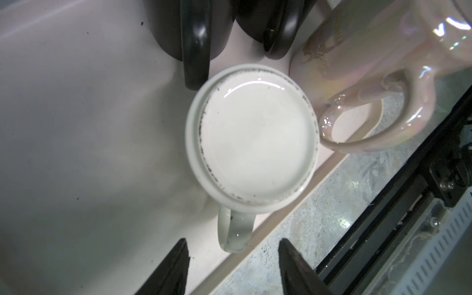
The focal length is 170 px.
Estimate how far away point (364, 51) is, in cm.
11.5
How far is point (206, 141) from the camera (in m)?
0.084
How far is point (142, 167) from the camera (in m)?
0.150
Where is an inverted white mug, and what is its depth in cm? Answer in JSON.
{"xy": [255, 138], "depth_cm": 9.1}
